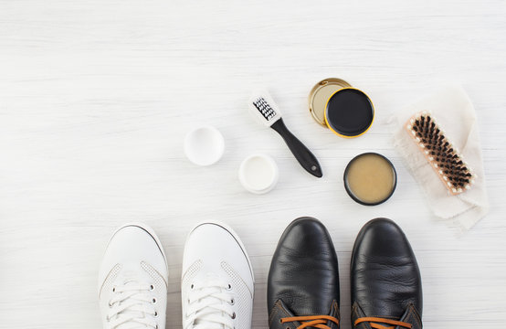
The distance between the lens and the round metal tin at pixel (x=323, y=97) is 85.9 cm.
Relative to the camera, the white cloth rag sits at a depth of 84.6 cm.
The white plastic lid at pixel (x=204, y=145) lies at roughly 85.8 cm from the camera.
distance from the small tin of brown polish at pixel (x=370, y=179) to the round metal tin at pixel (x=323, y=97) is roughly 13.5 cm
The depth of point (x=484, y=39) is 87.0 cm.
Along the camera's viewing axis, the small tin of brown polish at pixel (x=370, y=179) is 83.8 cm out.
